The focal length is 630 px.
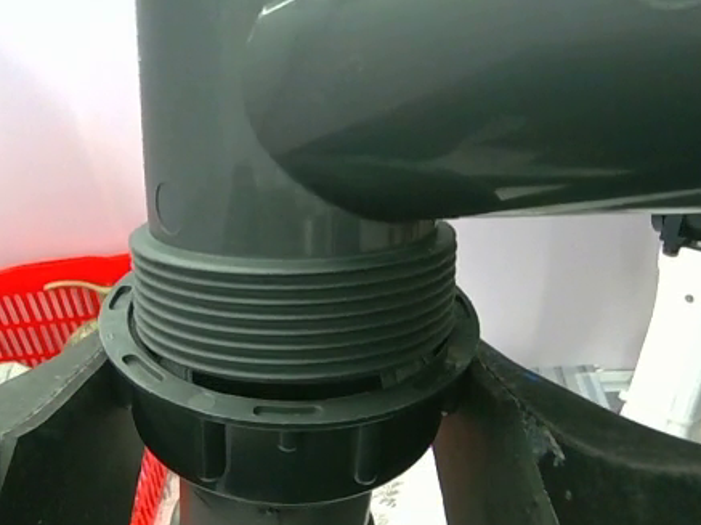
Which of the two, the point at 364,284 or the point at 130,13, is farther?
the point at 130,13

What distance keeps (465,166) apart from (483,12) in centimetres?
1.9

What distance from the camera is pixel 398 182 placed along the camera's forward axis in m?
0.086

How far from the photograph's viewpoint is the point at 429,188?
0.280ft

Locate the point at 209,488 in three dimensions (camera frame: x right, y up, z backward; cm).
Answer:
(-2.4, -3.8, -10.4)

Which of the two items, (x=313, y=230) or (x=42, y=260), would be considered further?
(x=42, y=260)

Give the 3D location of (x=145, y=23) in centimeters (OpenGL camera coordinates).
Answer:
(-3.2, 3.7, -9.4)

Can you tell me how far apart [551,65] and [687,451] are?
0.047m

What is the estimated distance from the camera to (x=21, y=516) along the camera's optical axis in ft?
0.253

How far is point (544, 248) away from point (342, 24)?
2.385ft

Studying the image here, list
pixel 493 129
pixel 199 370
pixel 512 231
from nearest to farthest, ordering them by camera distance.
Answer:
pixel 493 129 < pixel 199 370 < pixel 512 231

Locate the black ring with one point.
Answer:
[292,378]

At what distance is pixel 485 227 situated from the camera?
0.756 m

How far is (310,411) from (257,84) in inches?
1.93

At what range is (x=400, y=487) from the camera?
2.392ft

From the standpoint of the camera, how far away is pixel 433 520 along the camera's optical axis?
68.8 cm

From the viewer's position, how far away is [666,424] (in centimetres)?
50.6

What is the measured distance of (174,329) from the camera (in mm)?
99
